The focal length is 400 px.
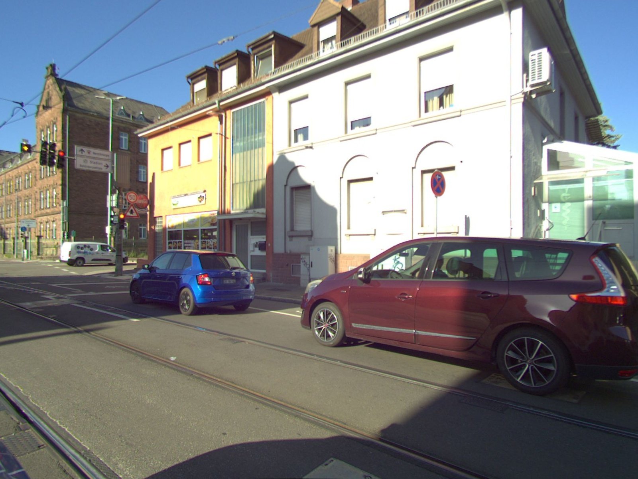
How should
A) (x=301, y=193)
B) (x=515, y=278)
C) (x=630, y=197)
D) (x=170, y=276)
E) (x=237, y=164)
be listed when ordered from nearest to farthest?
(x=515, y=278) → (x=170, y=276) → (x=630, y=197) → (x=301, y=193) → (x=237, y=164)

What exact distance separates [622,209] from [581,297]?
8.62 m

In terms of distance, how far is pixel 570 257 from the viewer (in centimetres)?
402

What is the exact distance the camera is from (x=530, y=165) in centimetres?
1058

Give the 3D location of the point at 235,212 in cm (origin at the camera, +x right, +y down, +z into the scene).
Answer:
(-333, -105, 1568)

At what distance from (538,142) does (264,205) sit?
31.1 ft

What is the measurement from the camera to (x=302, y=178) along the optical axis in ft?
47.7

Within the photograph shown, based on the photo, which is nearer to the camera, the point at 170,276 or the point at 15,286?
the point at 170,276

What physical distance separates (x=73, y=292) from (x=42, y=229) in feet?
149

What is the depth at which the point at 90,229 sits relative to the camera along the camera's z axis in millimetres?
47173

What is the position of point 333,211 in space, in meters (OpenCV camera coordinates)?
(0.46, -0.92, 13.55)

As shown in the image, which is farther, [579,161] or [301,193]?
[301,193]

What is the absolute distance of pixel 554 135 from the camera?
38.2 feet

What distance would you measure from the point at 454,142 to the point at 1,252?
65.4 meters

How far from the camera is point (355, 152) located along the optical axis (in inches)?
516

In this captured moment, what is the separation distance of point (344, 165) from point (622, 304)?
33.4ft

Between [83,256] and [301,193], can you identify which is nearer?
[301,193]

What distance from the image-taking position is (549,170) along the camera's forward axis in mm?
11432

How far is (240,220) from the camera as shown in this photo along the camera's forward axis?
16790 millimetres

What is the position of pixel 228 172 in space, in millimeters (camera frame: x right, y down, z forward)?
(-3925, -2818, 17045)

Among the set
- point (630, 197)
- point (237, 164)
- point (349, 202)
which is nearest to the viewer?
point (630, 197)

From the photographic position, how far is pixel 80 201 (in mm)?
46406

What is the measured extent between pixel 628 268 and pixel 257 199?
43.7ft
